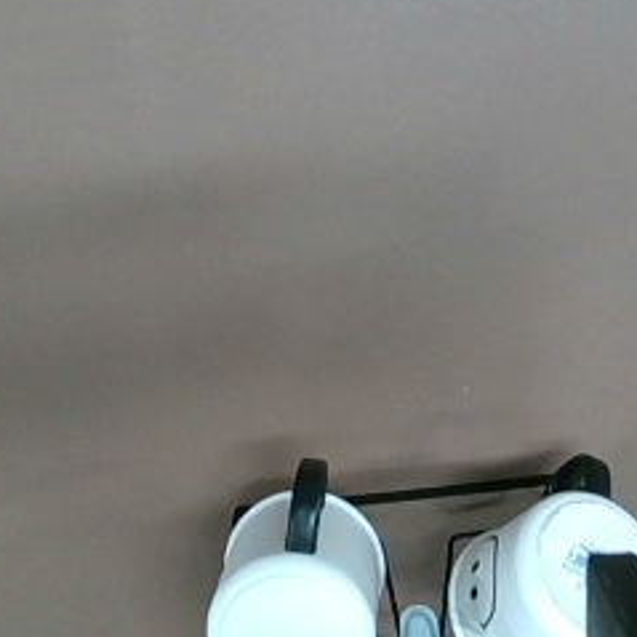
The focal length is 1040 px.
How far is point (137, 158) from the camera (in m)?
0.630
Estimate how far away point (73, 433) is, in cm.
66.0
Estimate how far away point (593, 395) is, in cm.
64.7
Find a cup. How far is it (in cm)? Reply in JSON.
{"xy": [289, 633], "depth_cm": 53.5}
